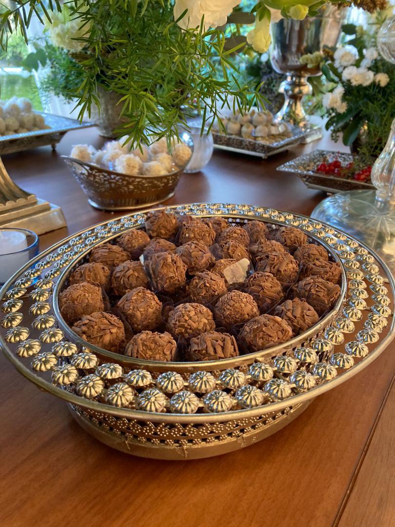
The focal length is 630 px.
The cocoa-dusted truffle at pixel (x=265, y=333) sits 14.3 in from the camera.
